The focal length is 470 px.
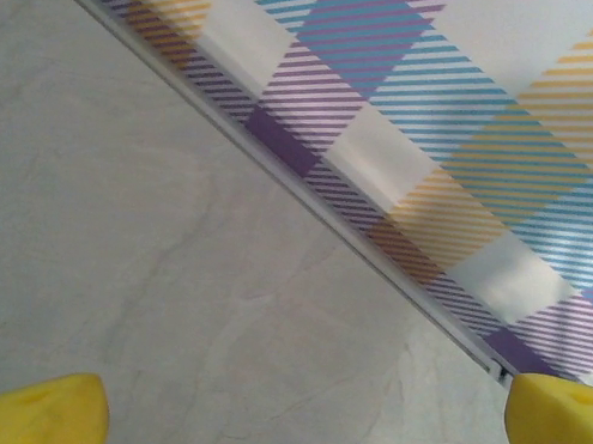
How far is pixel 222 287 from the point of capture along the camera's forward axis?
34.7cm

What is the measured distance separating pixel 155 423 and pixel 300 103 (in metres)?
0.312

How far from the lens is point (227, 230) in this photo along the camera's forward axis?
37.4 centimetres

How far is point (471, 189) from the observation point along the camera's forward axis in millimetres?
424

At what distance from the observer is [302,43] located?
42.5 cm

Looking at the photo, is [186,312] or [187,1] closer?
[186,312]

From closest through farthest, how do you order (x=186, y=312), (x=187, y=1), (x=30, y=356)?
(x=30, y=356)
(x=186, y=312)
(x=187, y=1)

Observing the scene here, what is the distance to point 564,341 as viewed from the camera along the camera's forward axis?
0.466 m

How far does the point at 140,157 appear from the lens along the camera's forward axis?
0.372 meters

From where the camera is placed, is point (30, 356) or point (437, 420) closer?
point (30, 356)

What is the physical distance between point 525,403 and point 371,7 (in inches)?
14.12

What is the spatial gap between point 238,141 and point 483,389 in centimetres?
31.8

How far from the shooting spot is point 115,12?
50.2cm

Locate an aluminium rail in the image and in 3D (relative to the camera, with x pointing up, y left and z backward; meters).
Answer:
[285, 169], at (0.054, 0.011, -0.487)

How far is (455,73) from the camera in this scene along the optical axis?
14.73 inches

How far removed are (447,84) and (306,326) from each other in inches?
8.90

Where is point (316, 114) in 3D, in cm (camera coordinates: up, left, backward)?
(10.5, -2.0, -46.0)

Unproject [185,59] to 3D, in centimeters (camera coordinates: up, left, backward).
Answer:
(17.3, 11.8, -50.0)
